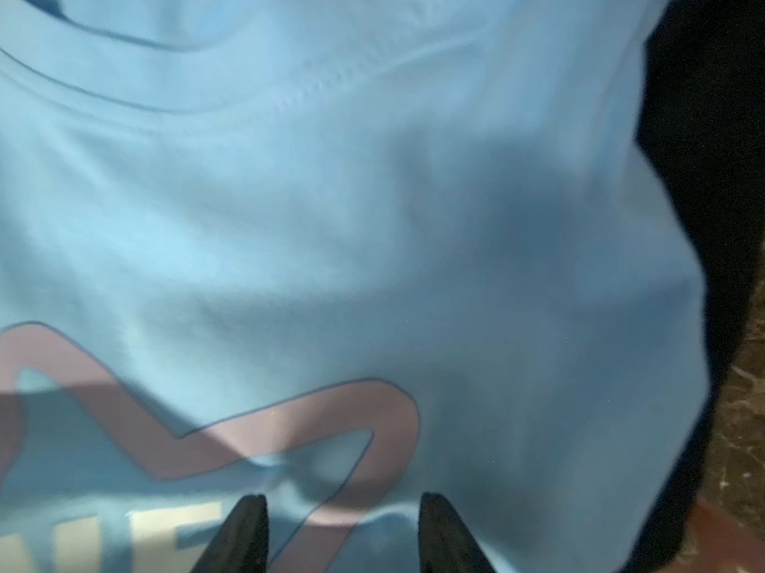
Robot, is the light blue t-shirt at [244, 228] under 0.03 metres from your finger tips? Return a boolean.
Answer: false
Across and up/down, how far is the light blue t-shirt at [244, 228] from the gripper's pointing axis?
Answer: left 0.028 metres; up 0.055 metres
